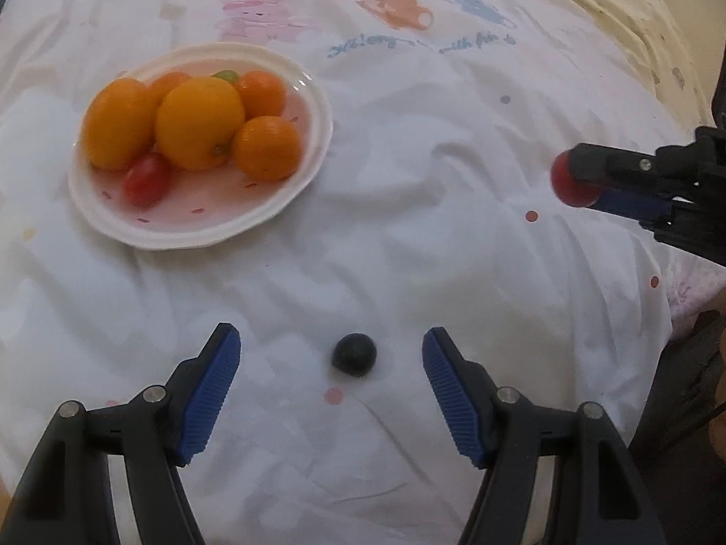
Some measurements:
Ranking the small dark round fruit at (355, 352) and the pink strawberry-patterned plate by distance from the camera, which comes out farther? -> the pink strawberry-patterned plate
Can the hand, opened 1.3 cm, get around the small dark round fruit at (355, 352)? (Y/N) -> N
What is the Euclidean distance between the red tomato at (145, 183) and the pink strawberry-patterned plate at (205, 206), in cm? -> 4 cm
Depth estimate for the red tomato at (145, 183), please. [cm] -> 17 cm
